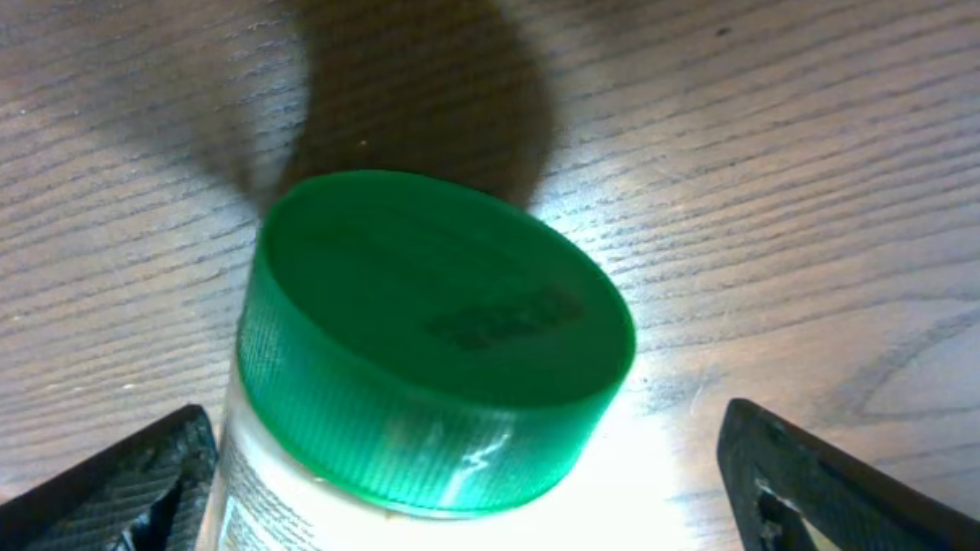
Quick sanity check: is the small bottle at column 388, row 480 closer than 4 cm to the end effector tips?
Yep
